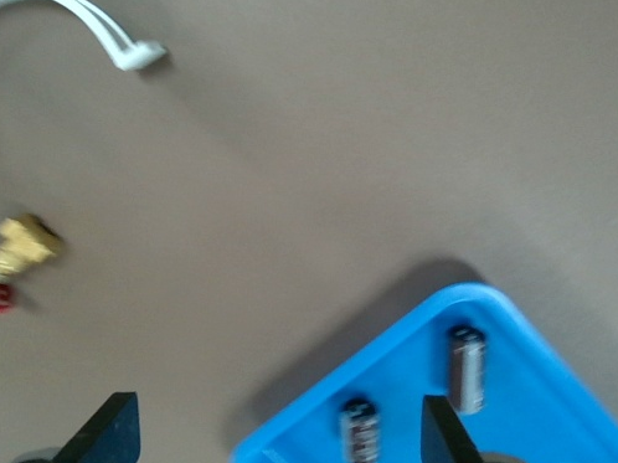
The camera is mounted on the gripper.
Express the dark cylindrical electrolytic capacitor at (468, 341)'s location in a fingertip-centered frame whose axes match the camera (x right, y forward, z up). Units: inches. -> (4.9, 7.2, -0.5)
